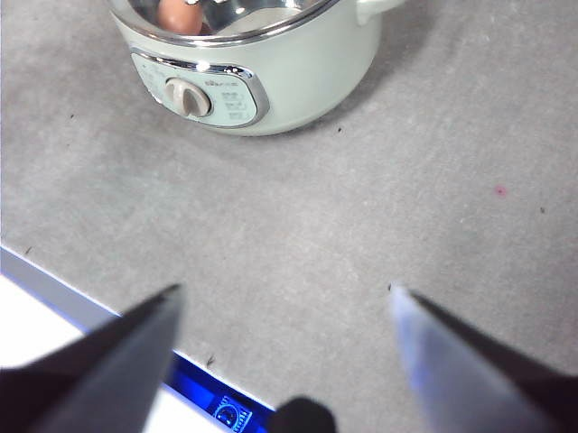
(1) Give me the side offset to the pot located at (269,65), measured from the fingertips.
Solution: Something like 2.0 cm to the left.
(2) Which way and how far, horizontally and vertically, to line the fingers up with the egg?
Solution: 11.1 cm to the left and 10.7 cm up.
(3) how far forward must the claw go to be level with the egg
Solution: Something like 31.2 cm.
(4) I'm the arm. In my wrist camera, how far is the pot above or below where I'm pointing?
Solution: Move 6.7 cm up.
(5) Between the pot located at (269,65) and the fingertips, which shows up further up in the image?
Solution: The pot located at (269,65) is further up in the image.
